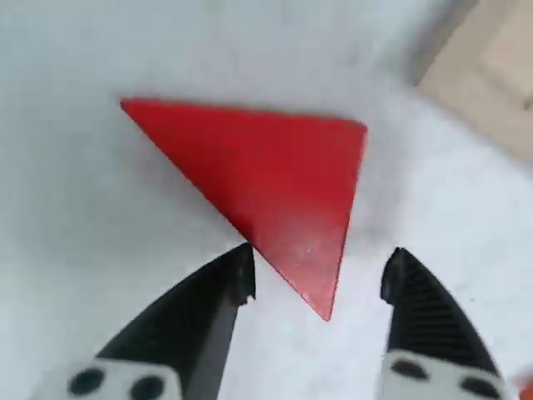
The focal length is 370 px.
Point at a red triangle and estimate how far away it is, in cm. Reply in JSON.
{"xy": [278, 172], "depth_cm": 11.1}
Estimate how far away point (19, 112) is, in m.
0.11
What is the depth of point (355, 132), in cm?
10.7
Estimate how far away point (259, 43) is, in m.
0.10
